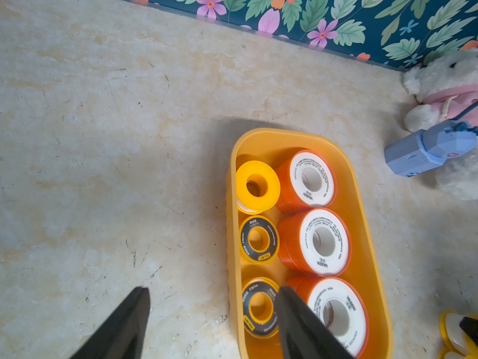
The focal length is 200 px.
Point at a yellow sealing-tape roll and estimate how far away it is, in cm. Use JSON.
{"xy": [256, 177], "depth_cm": 25.2}
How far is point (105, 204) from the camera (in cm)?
23.9
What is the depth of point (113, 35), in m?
0.318
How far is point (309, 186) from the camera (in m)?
0.261
